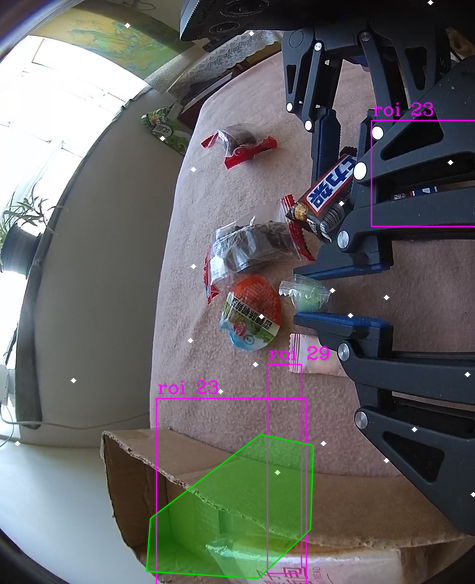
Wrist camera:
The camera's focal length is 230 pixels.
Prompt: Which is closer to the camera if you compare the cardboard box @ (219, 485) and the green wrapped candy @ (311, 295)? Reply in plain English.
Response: The cardboard box is closer.

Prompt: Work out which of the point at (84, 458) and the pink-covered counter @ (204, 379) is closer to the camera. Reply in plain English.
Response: The pink-covered counter @ (204, 379) is closest.

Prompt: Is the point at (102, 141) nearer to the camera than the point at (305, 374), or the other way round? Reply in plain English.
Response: Looks like the point at (305, 374).

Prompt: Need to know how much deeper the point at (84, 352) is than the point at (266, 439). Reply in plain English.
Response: 34.0 cm, approximately.

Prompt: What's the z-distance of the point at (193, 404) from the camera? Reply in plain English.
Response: About 16.2 cm.

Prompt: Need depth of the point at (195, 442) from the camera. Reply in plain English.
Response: I'd say 14.2 cm.

